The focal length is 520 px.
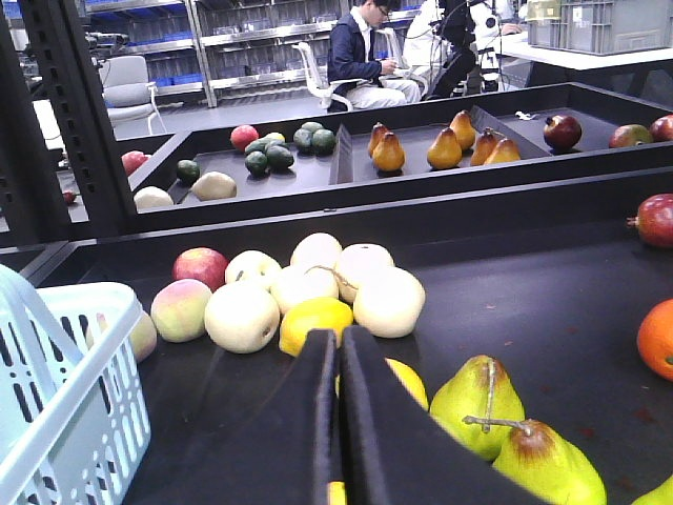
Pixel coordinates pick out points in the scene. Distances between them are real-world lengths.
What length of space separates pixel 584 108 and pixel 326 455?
159.5cm

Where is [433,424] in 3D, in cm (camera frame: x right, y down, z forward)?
(1.5, 2.8, 7.9)

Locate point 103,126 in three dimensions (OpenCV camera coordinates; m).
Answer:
(-0.361, -0.174, 0.820)

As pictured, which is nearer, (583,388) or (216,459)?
(216,459)

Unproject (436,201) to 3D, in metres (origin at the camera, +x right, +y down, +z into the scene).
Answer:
(0.158, -0.056, 0.804)

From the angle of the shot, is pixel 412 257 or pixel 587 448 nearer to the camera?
pixel 587 448

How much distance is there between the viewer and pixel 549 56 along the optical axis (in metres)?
2.262

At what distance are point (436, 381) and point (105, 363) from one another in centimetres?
31.0

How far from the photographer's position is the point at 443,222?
819 mm

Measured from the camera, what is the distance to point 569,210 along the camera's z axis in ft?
2.678

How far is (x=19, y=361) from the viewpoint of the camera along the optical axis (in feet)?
1.600

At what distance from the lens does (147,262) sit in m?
0.827

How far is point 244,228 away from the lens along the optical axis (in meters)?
0.809

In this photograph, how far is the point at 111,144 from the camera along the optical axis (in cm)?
84.3

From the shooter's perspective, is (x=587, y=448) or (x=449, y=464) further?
(x=587, y=448)

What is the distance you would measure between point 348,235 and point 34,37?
1.724 ft

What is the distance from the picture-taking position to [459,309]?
2.105 ft

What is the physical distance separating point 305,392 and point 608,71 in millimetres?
2163

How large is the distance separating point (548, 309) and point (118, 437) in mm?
475

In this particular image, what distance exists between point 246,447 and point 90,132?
0.819 metres

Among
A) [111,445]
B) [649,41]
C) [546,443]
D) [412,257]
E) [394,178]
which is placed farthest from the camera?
[649,41]

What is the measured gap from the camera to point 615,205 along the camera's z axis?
2.669 ft

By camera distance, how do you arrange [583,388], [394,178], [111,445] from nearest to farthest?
[111,445], [583,388], [394,178]
